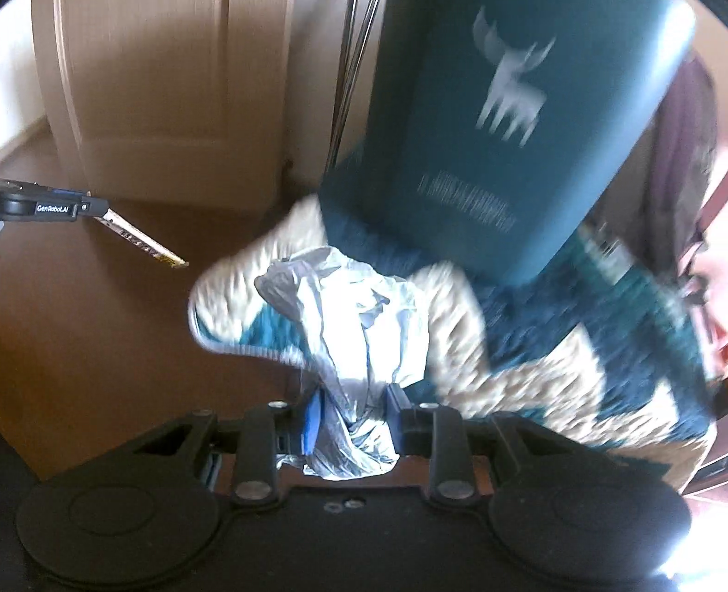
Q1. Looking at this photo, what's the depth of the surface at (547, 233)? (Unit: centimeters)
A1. Depth: 23.6 cm.

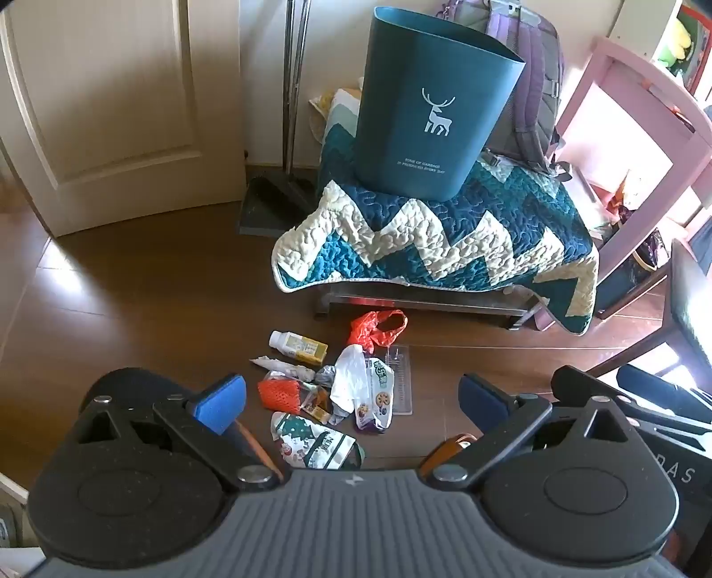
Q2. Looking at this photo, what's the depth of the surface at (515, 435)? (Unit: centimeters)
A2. Depth: 7.1 cm.

